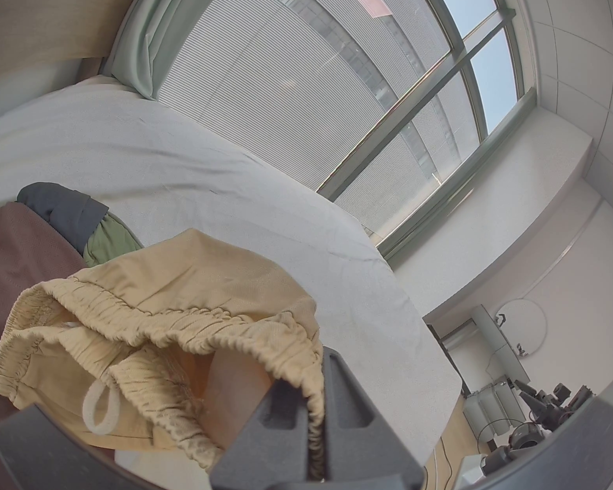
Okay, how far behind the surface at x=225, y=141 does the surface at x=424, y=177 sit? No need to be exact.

3 ft

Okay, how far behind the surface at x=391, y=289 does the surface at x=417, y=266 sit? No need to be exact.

3 ft

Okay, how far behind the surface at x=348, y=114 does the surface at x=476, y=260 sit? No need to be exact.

1 ft

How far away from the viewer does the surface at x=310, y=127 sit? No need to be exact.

4 ft

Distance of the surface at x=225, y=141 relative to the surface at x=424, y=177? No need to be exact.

6 ft

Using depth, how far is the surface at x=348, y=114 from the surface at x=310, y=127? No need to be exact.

1 ft

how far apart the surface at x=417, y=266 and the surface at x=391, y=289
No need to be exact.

4 ft

